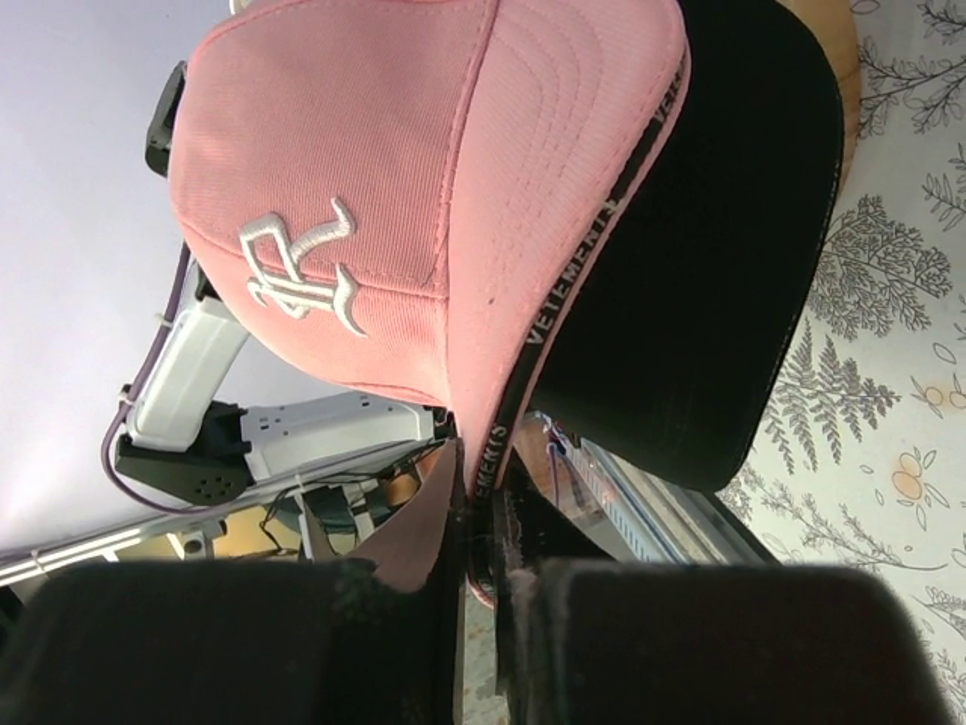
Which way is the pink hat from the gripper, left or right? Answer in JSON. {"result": "left"}
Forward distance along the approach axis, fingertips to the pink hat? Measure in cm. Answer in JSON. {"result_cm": 5.6}
